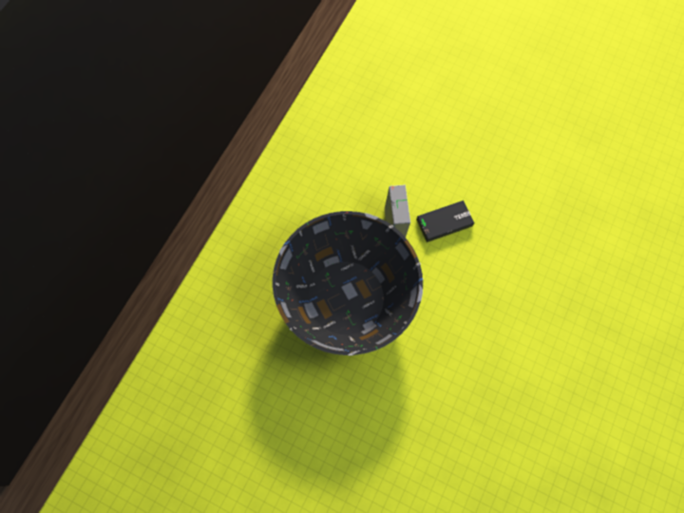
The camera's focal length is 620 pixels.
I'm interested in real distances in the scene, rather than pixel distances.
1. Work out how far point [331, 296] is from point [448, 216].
Roughly 0.178m
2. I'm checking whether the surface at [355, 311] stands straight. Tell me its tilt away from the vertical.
Roughly 90 degrees
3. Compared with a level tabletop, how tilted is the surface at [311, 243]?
Roughly 65 degrees
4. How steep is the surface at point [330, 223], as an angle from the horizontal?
Roughly 71 degrees
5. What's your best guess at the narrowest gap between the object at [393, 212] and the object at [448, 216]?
Roughly 0.019m
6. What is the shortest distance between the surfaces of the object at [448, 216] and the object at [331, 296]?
Roughly 0.061m
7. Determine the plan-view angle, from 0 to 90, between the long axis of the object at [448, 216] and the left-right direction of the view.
Roughly 21 degrees
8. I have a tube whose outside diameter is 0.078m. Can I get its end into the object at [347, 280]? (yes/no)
Yes
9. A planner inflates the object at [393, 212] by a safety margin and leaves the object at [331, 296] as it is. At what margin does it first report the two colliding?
Roughly 0.008m
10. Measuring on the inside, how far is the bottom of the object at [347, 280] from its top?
Roughly 0.069m
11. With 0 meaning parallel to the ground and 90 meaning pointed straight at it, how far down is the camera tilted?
Roughly 70 degrees
